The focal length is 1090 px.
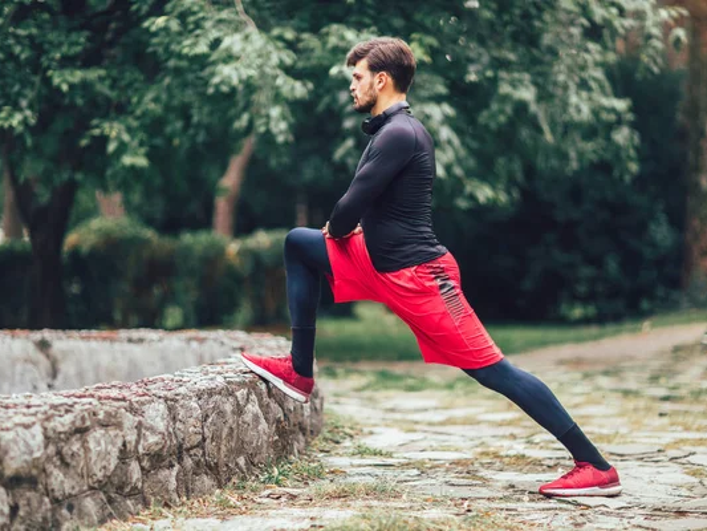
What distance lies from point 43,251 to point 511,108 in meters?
6.43

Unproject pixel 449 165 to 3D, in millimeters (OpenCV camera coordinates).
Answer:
(990, -1038, 11248)

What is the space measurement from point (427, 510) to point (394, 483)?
0.74 meters

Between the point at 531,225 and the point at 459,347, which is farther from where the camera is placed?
the point at 531,225

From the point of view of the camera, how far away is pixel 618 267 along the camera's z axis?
19.3 m

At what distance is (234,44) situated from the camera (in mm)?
9119

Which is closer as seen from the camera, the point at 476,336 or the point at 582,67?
the point at 476,336

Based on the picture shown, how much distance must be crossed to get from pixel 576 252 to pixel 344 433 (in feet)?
41.8

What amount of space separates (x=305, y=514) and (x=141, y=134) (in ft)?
20.0

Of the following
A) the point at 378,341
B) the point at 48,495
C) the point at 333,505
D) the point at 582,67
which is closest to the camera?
the point at 48,495

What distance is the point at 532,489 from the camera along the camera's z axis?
5.41m

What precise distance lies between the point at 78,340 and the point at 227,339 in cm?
111

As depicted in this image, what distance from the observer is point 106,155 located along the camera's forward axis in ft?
37.3

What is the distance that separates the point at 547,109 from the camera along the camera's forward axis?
11.3 metres

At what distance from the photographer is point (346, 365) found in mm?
12930

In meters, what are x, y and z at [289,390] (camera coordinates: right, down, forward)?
(-0.32, 0.64, 5.53)

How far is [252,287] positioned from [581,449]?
12.8 meters

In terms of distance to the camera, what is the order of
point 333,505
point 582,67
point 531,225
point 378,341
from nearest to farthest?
1. point 333,505
2. point 582,67
3. point 378,341
4. point 531,225

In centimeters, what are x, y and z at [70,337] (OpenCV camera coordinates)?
(-209, 54, 804)

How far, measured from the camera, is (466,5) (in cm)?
960

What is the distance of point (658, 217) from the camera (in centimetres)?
1916

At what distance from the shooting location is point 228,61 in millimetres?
9471
